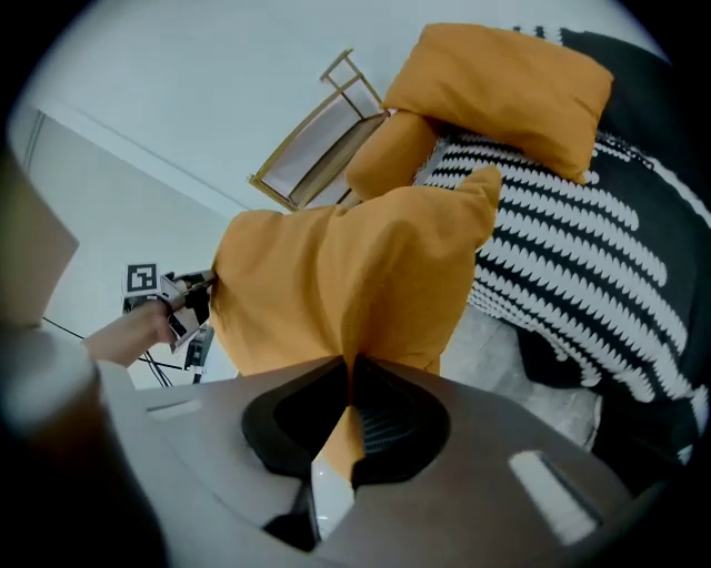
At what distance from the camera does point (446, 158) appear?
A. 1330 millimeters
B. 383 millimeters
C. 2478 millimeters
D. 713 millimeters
B. 383 millimeters
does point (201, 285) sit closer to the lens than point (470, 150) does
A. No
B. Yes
B. Yes
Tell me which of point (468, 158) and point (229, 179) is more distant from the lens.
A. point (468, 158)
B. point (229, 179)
B. point (229, 179)
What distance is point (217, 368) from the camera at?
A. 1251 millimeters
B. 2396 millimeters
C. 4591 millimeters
A. 1251 millimeters
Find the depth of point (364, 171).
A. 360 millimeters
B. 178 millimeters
A. 360 millimeters
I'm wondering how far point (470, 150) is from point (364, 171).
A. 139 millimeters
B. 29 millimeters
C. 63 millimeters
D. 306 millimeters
D. 306 millimeters
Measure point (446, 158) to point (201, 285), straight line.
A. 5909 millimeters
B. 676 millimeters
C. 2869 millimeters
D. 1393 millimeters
B. 676 millimeters
